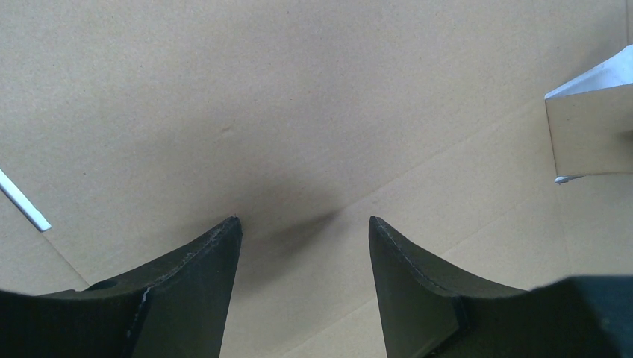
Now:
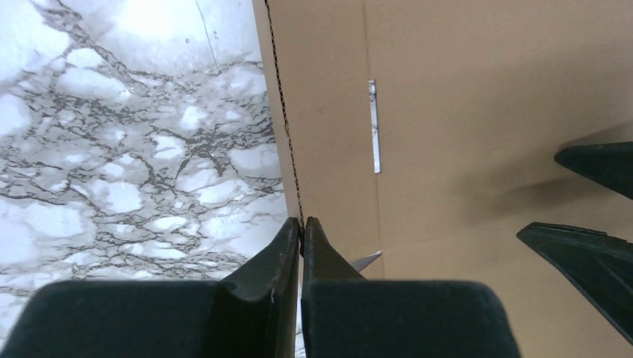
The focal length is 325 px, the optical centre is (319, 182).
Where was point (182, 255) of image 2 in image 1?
out of view
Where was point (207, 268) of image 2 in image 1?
out of view
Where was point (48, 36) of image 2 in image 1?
out of view
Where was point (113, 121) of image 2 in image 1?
out of view
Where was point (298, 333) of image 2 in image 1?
moved
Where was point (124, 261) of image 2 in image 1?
out of view
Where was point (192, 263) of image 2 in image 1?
out of view
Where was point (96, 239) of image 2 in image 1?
out of view
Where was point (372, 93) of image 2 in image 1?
out of view
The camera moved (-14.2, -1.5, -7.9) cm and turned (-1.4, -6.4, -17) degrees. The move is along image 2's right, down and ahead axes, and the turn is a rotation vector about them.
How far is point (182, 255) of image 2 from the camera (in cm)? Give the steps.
Match in image 1: out of view, so can't triangulate
Estimated depth ≈ 22.0 cm
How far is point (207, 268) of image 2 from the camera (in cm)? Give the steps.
Match in image 1: out of view, so can't triangulate
Estimated depth ≈ 22.6 cm
